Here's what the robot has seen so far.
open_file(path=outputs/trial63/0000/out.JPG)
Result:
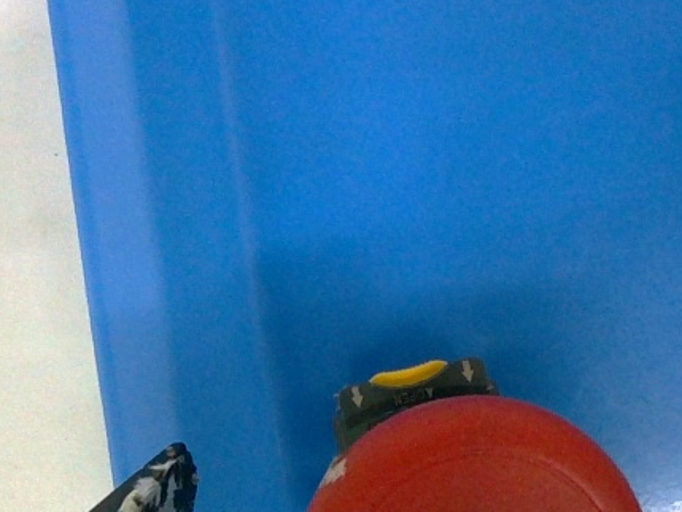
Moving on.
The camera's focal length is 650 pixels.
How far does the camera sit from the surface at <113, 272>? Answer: 118 millimeters.
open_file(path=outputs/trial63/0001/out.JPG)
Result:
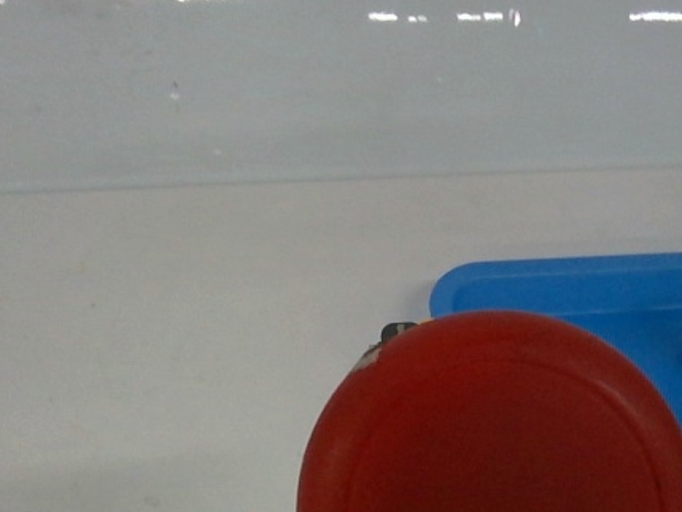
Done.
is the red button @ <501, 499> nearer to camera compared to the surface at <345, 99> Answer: Yes.
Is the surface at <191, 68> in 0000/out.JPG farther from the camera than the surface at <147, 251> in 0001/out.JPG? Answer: No.
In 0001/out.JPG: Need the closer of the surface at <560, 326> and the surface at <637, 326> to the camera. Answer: The surface at <560, 326>.
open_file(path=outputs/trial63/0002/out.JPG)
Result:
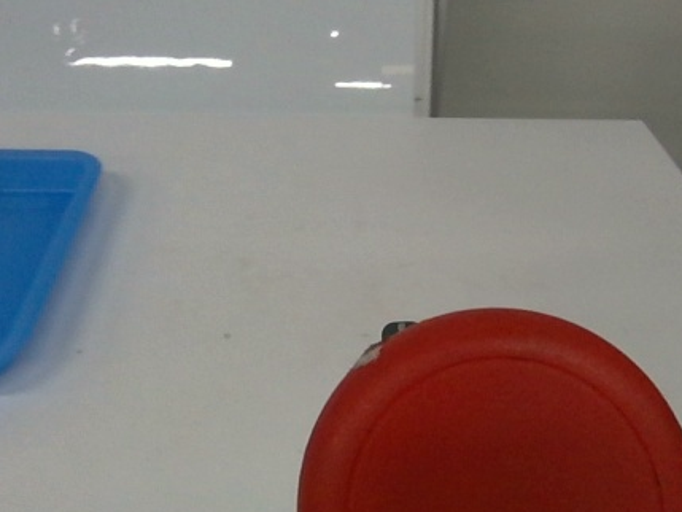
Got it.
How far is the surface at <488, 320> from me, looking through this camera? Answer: 63 millimeters.
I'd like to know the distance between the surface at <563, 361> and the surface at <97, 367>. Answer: 440 millimeters.
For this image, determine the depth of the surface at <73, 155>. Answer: 602 millimeters.
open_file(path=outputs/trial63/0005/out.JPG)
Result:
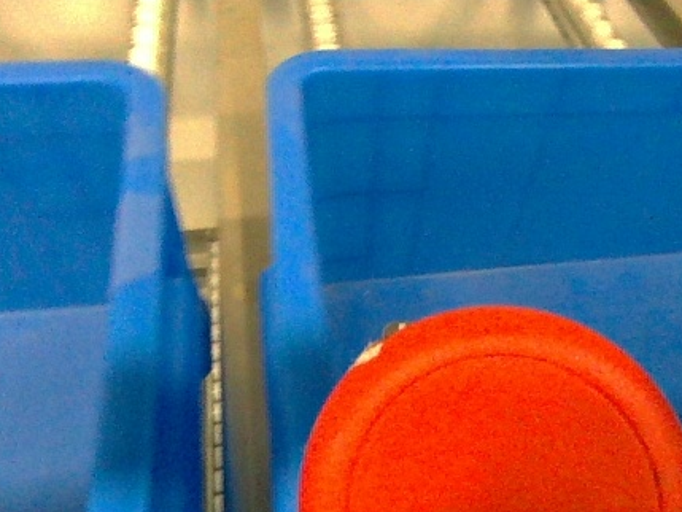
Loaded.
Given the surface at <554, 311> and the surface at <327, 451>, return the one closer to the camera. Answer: The surface at <327, 451>.
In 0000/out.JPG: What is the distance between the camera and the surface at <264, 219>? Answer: 140 millimeters.
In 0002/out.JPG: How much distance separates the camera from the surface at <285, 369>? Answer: 455 millimeters.
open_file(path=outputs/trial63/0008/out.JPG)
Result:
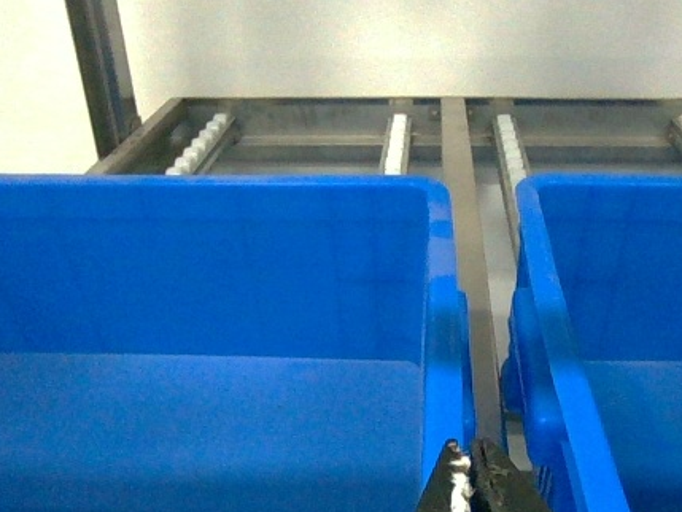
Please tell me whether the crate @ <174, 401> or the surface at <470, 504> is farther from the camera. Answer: The crate @ <174, 401>.
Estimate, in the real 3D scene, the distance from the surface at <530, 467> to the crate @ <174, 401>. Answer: 266 millimeters.
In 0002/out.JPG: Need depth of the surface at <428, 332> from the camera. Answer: 65 millimeters.
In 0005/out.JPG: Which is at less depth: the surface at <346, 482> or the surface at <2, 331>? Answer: The surface at <346, 482>.
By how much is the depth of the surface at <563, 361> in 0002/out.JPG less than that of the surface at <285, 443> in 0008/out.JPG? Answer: 387 millimeters.
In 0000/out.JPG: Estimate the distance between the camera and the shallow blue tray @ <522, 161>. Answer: 142 millimeters.
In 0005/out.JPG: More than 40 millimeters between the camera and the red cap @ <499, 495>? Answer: Yes.
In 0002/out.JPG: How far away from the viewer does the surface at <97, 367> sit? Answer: 453 millimeters.
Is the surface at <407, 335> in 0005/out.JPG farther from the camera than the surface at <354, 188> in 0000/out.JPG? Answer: No.
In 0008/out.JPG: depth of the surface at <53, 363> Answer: 535 millimeters.
